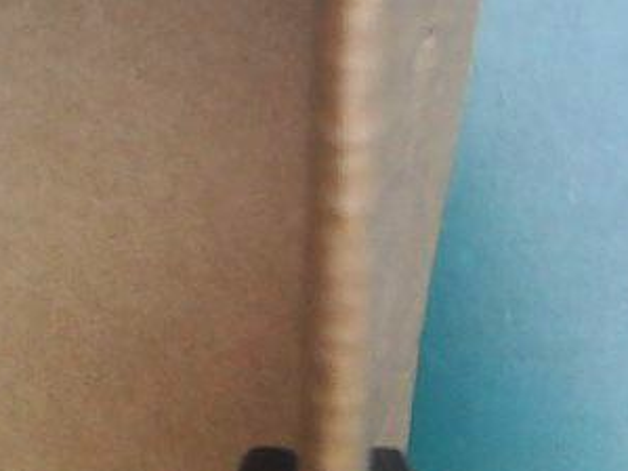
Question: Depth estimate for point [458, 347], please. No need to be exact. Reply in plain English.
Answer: 13 inches or so.

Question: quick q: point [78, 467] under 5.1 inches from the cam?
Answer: No.

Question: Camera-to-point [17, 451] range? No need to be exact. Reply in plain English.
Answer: I'd say 7 inches.

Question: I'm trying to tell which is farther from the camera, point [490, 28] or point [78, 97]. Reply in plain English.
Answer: Farther: point [490, 28]

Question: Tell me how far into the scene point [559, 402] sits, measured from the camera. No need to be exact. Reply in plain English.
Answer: 12 inches or so.

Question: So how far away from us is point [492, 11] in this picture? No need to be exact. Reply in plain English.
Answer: Approximately 13 inches.

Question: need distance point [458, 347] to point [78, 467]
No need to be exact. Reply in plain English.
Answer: Somewhere around 7 inches.

